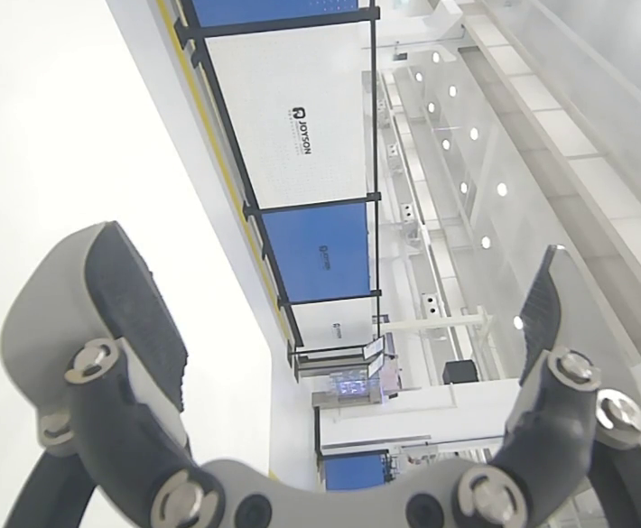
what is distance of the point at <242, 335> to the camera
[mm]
781 mm.
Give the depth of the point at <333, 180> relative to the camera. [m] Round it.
2.89 m.
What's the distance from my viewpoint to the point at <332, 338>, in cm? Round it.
458 cm.
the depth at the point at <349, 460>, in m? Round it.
4.64 m.
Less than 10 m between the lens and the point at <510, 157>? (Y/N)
Y.
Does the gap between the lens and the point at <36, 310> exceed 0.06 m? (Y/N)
Y.
